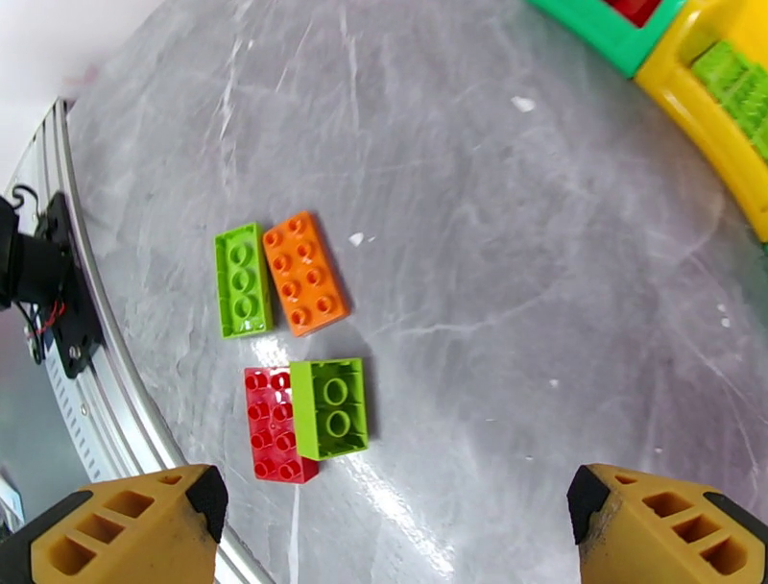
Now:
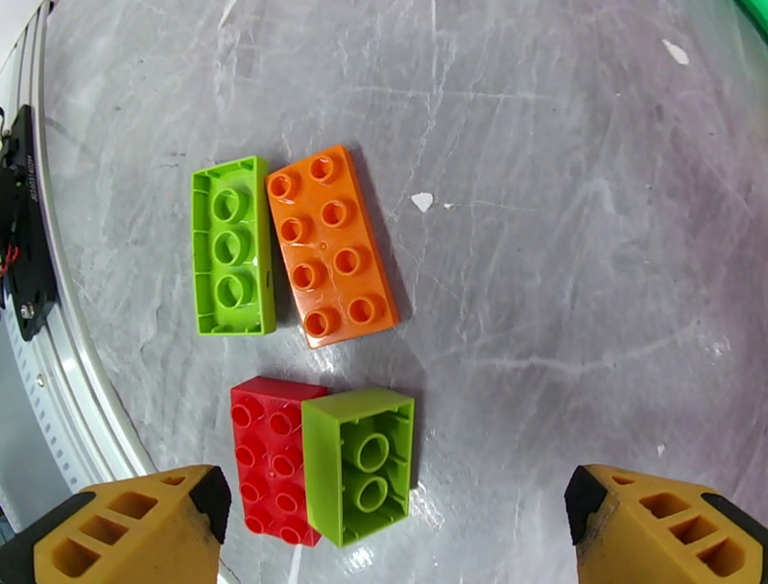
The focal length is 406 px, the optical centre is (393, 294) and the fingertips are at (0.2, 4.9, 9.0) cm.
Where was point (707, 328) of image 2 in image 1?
[568, 287]
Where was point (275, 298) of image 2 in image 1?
[271, 308]
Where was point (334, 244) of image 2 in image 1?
[304, 268]
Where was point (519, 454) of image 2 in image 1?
[442, 395]
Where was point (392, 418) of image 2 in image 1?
[349, 373]
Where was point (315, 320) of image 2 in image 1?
[296, 315]
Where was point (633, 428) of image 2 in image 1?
[524, 368]
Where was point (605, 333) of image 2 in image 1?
[484, 302]
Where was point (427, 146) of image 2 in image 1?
[357, 205]
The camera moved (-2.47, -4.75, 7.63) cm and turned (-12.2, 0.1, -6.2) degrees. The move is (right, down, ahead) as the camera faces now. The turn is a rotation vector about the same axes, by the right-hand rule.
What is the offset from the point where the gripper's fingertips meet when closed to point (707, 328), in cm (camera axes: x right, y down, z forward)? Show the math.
Same point in image 1: (568, 287)
Lens distortion: too large to triangulate
Depth ≈ 11.4 cm
Right of the camera ≈ 11.7 cm
Down from the camera ≈ 1.2 cm
Offset = (right, down, depth) - fingertips = (11.7, 1.2, 11.4) - (0.2, 4.9, 9.0) = (11.5, -3.7, 2.4) cm
Would the fingertips close on that exact spot? no
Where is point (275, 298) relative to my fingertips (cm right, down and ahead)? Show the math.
Same point in image 1: (271, 308)
Lens distortion: small
With the camera's turn undone = (271, 308) rotated by (12.2, -0.1, 6.2) degrees = (272, 207)
Parallax in y = 207 - 298 = -91 px
Pixels from centre = 207 - 294 = -87 px
Depth = (focal length · move down - pixels from centre · move ahead) / parallax = (406 · (-4.75) - (-87) · 7.63) / (-91) = (-1928.5 - (-663.81)) / (-91) = -1264.69 / (-91) = 13.9 cm
Right of the camera = (x - centre x) · depth / focal length = (275 - 393) · 13.9 / 406 = -4.0 cm
Down from the camera = (y - centre y) · depth / focal length = (298 - 294) · 13.9 / 406 = 0.1 cm
Offset = (right, down, depth) - fingertips = (-4.0, 0.1, 13.9) - (0.2, 4.9, 9.0) = (-4.2, -4.8, 4.9) cm
Would the fingertips close on that exact spot? no
